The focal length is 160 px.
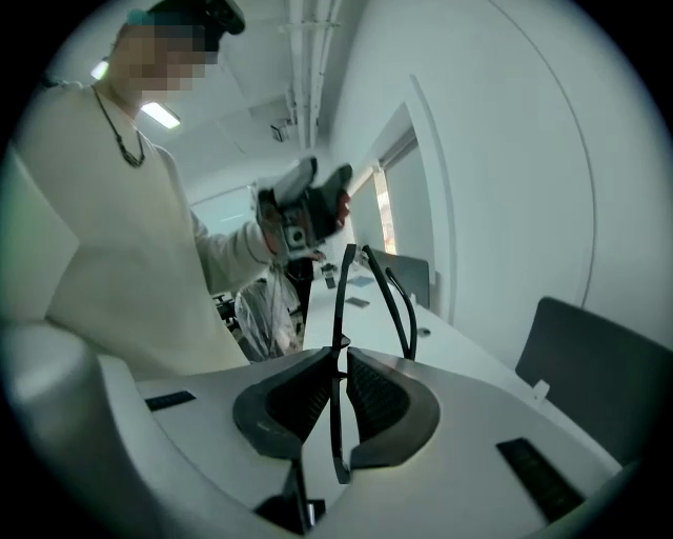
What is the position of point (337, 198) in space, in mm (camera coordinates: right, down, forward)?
(-4, -99, 208)

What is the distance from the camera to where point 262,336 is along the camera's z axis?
717mm

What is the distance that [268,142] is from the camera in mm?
2043

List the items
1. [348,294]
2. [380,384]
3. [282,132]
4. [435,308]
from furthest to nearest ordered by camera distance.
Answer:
[282,132], [348,294], [435,308], [380,384]

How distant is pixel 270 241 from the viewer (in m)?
0.272

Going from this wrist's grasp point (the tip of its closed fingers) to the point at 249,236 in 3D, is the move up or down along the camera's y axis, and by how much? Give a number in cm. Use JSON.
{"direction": "up", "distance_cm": 11.9}

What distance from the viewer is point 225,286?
0.340m

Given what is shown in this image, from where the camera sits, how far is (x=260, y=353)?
714 millimetres

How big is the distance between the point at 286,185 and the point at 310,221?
0.225 feet

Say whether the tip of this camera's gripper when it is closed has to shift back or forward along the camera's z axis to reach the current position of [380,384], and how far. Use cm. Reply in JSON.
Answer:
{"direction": "back", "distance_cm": 3.9}

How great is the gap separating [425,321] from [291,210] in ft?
2.093

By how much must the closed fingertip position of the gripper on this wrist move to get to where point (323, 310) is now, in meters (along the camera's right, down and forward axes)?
(-0.090, 0.180, 0.790)

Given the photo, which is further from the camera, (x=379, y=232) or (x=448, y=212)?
(x=379, y=232)

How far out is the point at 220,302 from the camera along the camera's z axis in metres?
1.914

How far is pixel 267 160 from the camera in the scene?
2097 millimetres

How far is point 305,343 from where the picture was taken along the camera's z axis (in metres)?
0.627

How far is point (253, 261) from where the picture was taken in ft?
1.005

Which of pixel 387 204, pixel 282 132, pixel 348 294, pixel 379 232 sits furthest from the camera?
pixel 282 132

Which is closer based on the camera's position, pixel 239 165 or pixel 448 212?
pixel 448 212

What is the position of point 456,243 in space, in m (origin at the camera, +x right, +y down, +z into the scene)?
(0.467, -0.105, 0.545)

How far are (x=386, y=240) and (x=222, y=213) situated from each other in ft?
8.118

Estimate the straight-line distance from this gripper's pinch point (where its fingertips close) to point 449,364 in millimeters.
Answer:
475

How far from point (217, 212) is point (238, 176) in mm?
661

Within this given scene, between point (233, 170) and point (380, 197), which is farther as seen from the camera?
point (233, 170)

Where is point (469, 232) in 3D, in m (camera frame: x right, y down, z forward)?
(0.473, -0.138, 0.476)

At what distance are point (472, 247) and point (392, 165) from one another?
98.6 cm

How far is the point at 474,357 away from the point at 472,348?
39 millimetres
